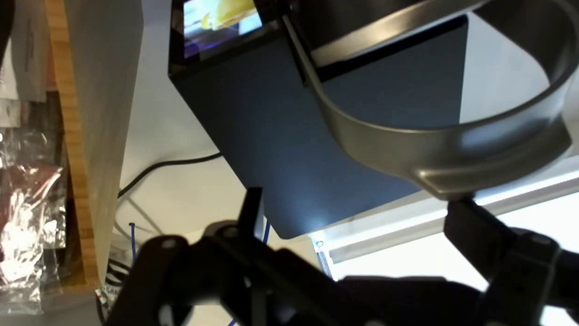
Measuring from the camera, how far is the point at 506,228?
0.124 metres

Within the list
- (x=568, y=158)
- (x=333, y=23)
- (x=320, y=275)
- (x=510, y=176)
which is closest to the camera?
(x=320, y=275)

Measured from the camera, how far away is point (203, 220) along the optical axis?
0.835 meters

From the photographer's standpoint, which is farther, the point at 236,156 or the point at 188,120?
the point at 188,120

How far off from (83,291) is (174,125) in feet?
1.433

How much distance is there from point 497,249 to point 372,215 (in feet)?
2.449

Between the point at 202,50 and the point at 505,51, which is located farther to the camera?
the point at 505,51

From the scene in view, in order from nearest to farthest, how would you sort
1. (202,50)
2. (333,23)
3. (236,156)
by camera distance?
(333,23) < (202,50) < (236,156)

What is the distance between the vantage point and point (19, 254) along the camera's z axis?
7.50 inches

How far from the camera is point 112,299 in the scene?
71.2cm

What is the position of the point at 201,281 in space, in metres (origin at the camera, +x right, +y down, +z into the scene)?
(-0.029, 0.039, 0.113)

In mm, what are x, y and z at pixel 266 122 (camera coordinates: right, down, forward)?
(-17, -30, 258)

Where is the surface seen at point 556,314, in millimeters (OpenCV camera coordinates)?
(558, 316, 710)

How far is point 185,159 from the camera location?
0.683m

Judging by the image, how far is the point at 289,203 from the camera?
1.090ft

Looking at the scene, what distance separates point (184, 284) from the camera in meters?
0.108

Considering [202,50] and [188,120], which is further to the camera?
[188,120]

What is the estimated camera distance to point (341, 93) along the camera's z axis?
25.4cm

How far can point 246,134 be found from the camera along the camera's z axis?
0.857 ft

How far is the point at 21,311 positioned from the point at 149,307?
174 millimetres

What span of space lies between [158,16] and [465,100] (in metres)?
0.633

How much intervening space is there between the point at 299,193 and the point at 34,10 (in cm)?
23.5

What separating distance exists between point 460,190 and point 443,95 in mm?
162
